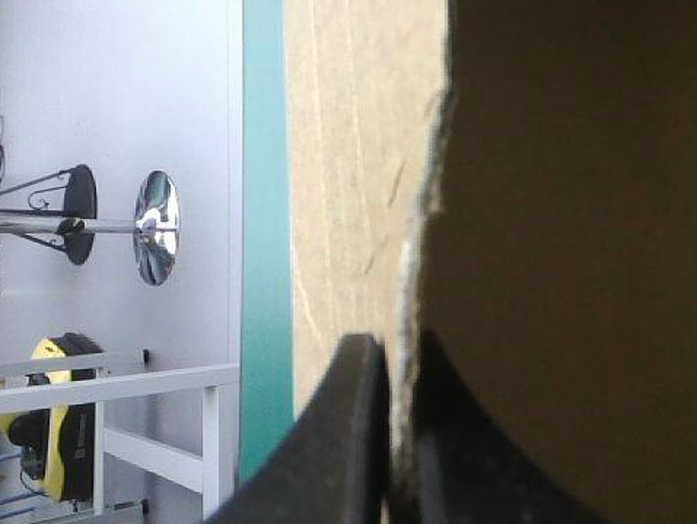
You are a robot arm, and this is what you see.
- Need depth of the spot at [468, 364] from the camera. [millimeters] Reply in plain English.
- Close to 171 mm.
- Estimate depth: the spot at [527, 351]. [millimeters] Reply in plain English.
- Roughly 176 mm from the viewpoint.
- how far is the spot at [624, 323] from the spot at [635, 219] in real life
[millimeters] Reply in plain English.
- Around 28 mm, point to point.
